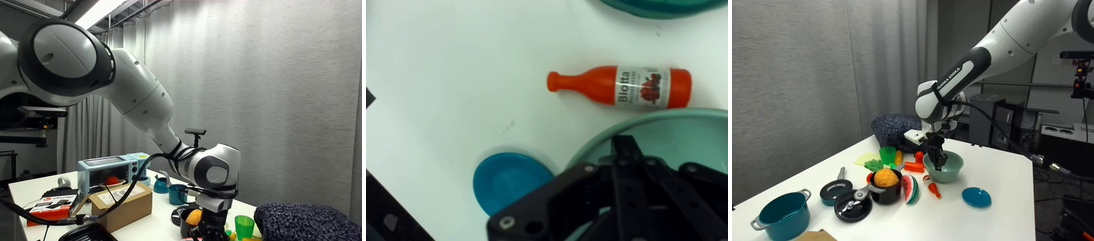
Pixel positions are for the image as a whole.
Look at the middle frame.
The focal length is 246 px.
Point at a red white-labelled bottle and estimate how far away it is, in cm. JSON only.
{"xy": [603, 85], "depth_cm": 19.0}
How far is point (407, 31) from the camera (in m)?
0.237
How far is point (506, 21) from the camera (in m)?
0.215
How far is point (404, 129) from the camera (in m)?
0.285
